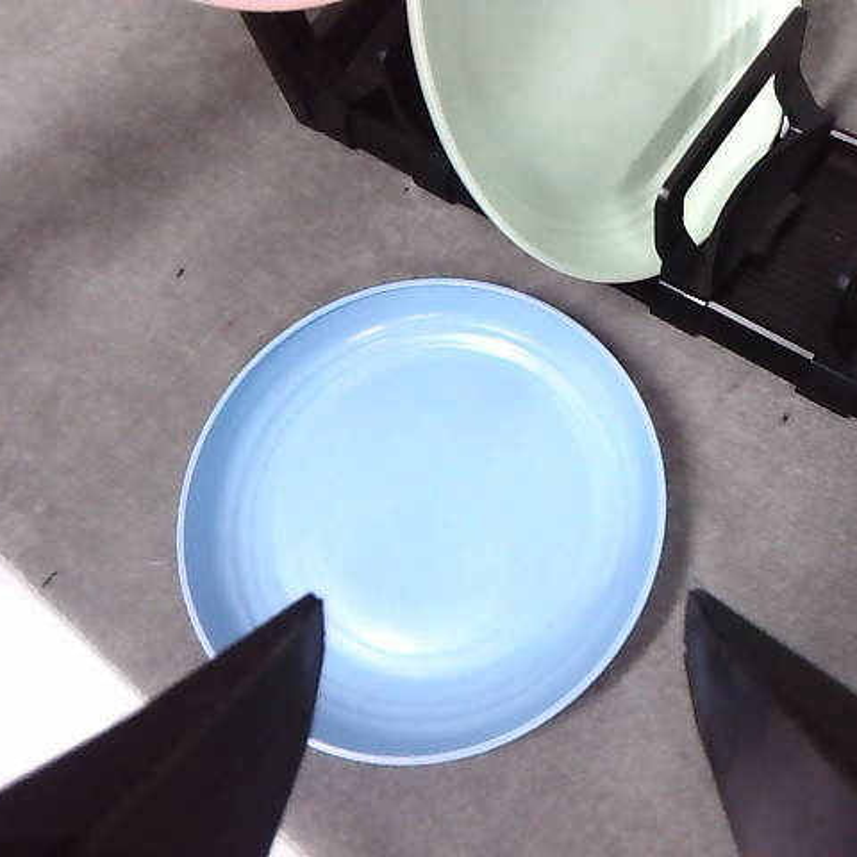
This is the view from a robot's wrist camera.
fingertip advance needed to reach the green plate located at (579, 125) - 25.3 cm
the blue plate located at (424, 507) left or right of hand - Left
jaw alignment to the green plate located at (579, 125) - 3.3 cm to the right, 6.7 cm up
